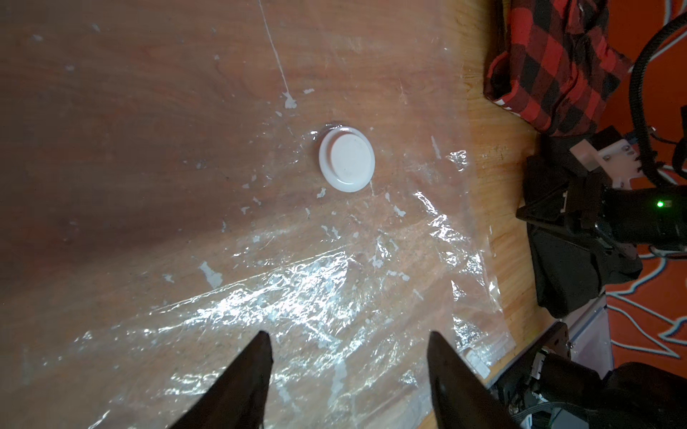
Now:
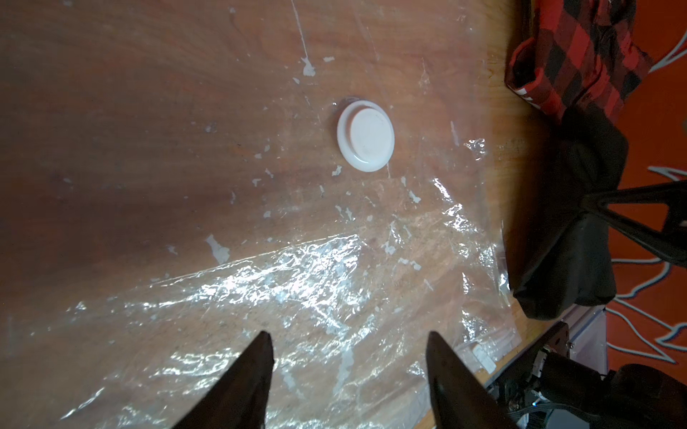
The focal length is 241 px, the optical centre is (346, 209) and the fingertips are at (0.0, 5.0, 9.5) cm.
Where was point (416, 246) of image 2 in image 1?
[403, 258]
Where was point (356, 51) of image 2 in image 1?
[335, 81]
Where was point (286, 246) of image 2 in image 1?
[276, 267]
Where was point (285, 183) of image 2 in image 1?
[272, 208]
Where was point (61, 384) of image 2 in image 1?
[70, 408]
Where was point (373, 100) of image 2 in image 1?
[352, 125]
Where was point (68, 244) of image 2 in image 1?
[75, 280]
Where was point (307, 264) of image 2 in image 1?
[296, 282]
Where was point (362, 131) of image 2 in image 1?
[342, 155]
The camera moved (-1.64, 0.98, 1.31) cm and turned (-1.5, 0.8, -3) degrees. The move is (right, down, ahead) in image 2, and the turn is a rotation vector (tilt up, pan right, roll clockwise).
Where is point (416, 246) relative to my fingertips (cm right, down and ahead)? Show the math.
In image 1: (403, 258)
Lens distortion: small
Corrected for the turn = (403, 258) rotated by (1.5, -0.8, 3) degrees = (397, 254)
Shift in x = 397 - 416 = -19 px
Pixels from centre = 397 - 346 = 51 px
Depth = (focal length * move right - pixels from centre * move ahead) / shift = (241 * (-1.64) - 51 * 1.31) / (-19) = (-395.24 - 66.81) / (-19) = -462.05 / (-19) = 24.3 cm
Right of the camera = (x - centre x) * depth / focal length = (416 - 346) * 24.3 / 241 = 7.1 cm
Down from the camera = (y - centre y) * depth / focal length = (246 - 209) * 24.3 / 241 = 3.7 cm
Offset = (right, down, depth) - fingertips = (7.1, 3.7, 24.3) - (0.0, 5.0, 9.5) = (7.1, -1.3, 14.8) cm
Between the fingers? no
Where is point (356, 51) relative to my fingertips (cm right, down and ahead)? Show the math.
In image 1: (335, 81)
Lens distortion: small
Corrected for the turn = (335, 81) rotated by (1.5, -0.8, 3) degrees = (338, 72)
Shift in y = 72 - 51 = 21 px
Pixels from centre = 72 - 209 = -137 px
Depth = (focal length * move down - pixels from centre * move ahead) / shift = (241 * 0.98 - (-137) * 1.31) / 21 = (236.18 - (-179.47)) / 21 = 415.65 / 21 = 19.8 cm
Right of the camera ~ 0.9 cm
Down from the camera ~ -12.2 cm
Offset = (right, down, depth) - fingertips = (0.9, -12.2, 19.8) - (0.0, 5.0, 9.5) = (0.9, -17.2, 10.3) cm
Between the fingers? no
